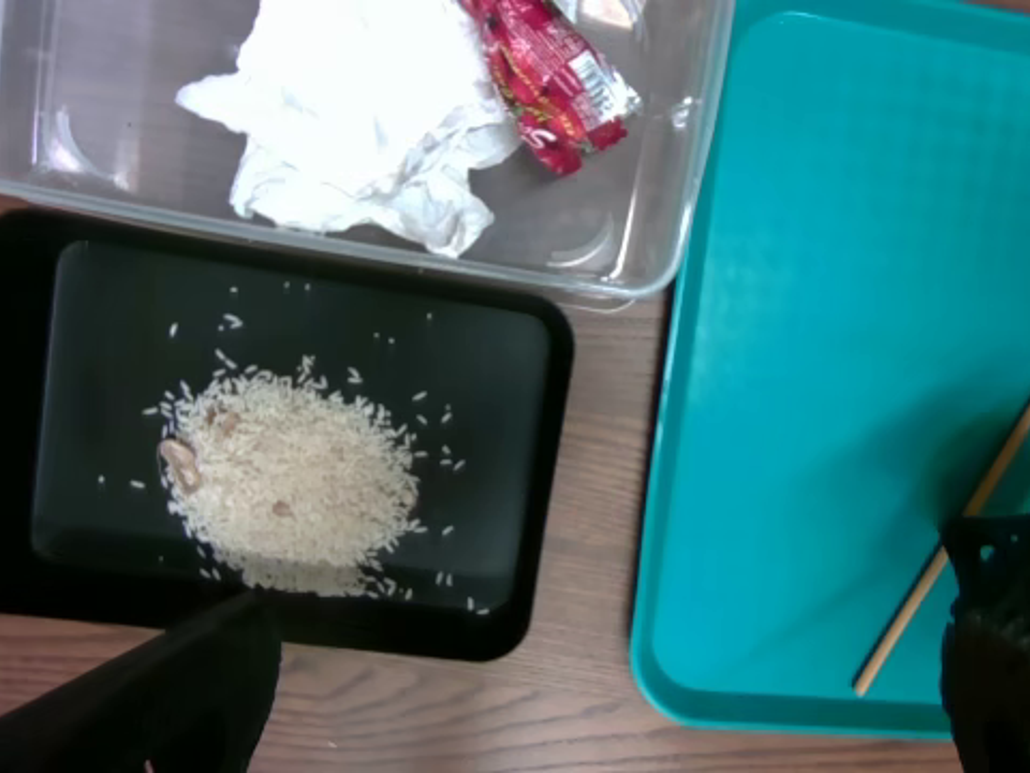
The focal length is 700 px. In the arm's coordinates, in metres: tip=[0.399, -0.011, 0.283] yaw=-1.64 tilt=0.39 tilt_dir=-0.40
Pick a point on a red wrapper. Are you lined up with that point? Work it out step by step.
Red wrapper: pixel (571, 97)
Where the gripper would land: (541, 405)
Error right in the image ≈ 0.013 m
Error up in the image ≈ 0.154 m
Image right, in the arm's axes = (cos(yaw), sin(yaw)) = (cos(-1.64), sin(-1.64)) = (-0.069, -0.998)
Image up, in the arm's axes = (-sin(yaw), cos(yaw)) = (0.998, -0.069)
Move = error right × image right + error up × image up = 0.013 × (-0.069, -0.998) + 0.154 × (0.998, -0.069) = (0.153, -0.024) m
Target = tip + move = (0.399, -0.011) + (0.153, -0.024) = (0.552, -0.035) m
Length of the move = √(0.153² + (-0.024)²) = 0.155 m
Lined up (within 0.02 m)? 0.155 ≥ 0.02, so no
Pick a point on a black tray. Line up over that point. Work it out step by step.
Black tray: pixel (69, 546)
Where the gripper would land: (541, 405)
Error right in the image ≈ -0.244 m
Error up in the image ≈ -0.074 m
Image right, in the arm's axes = (cos(yaw), sin(yaw)) = (cos(-1.64), sin(-1.64)) = (-0.069, -0.998)
Image up, in the arm's axes = (-sin(yaw), cos(yaw)) = (0.998, -0.069)
Move = error right × image right + error up × image up = -0.244 × (-0.069, -0.998) + (-0.074) × (0.998, -0.069) = (-0.057, 0.249) m
Target = tip + move = (0.399, -0.011) + (-0.057, 0.249) = (0.342, 0.238) m
Length of the move = √((-0.057)² + 0.249²) = 0.255 m
Lined up to begin with (within 0.02 m)? 0.255 ≥ 0.02, so no
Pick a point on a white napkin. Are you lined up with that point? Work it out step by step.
White napkin: pixel (361, 99)
Where the gripper would land: (541, 405)
Error right in the image ≈ -0.087 m
Error up in the image ≈ 0.149 m
Image right, in the arm's axes = (cos(yaw), sin(yaw)) = (cos(-1.64), sin(-1.64)) = (-0.069, -0.998)
Image up, in the arm's axes = (-sin(yaw), cos(yaw)) = (0.998, -0.069)
Move = error right × image right + error up × image up = -0.087 × (-0.069, -0.998) + 0.149 × (0.998, -0.069) = (0.155, 0.077) m
Target = tip + move = (0.399, -0.011) + (0.155, 0.077) = (0.554, 0.066) m
Length of the move = √(0.155² + 0.077²) = 0.173 m
Lined up (within 0.02 m)? 0.173 ≥ 0.02, so no
